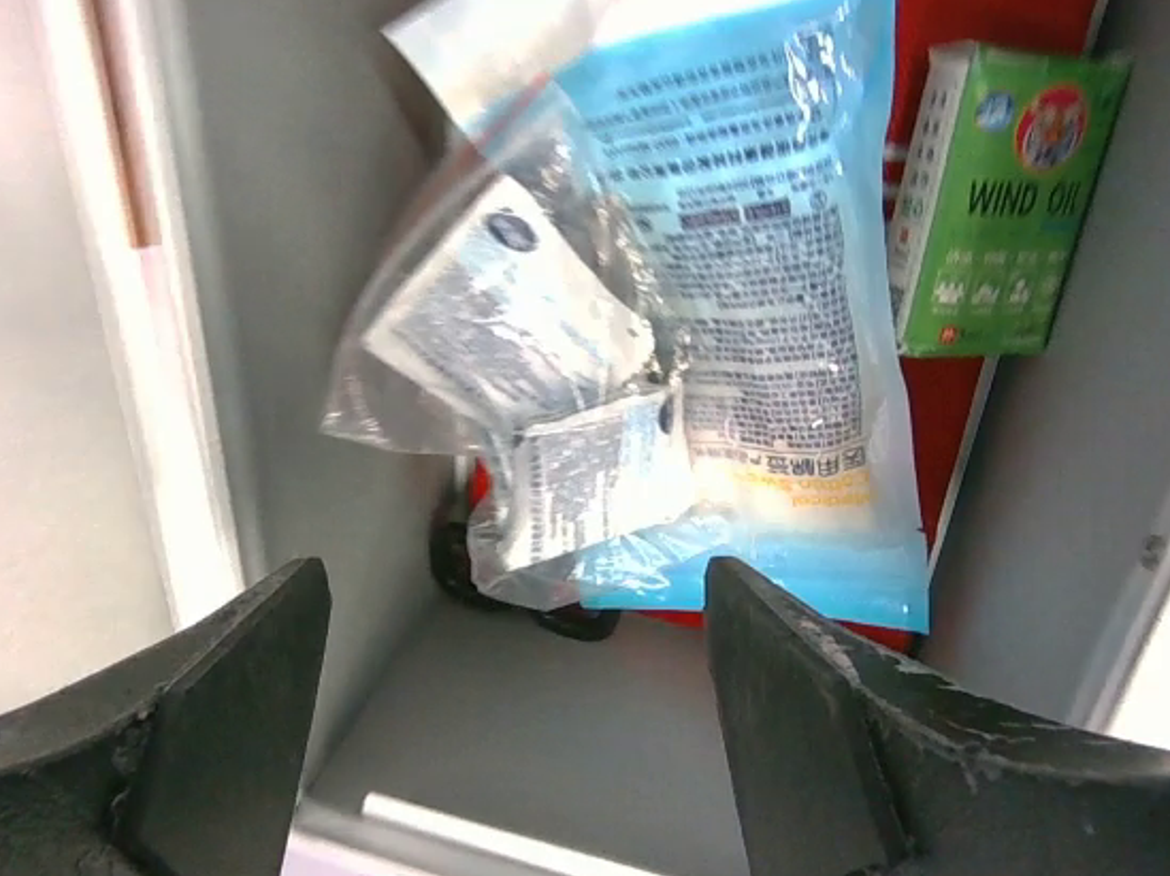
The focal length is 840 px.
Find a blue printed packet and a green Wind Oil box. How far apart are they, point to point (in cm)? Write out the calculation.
Blue printed packet: pixel (768, 273), depth ≈ 17.0 cm
Green Wind Oil box: pixel (1002, 197), depth ≈ 15.8 cm
Gap in the image plane ≈ 4.3 cm
Depth gap = 17.0 - 15.8 = 1.2 cm
Straight-line distance = √(gap in the image plane² + depth gap²) = √(4.3² + 1.2²) = 4.5 cm
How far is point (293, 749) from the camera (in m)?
0.124
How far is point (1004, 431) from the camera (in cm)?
18.9
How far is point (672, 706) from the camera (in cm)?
23.4
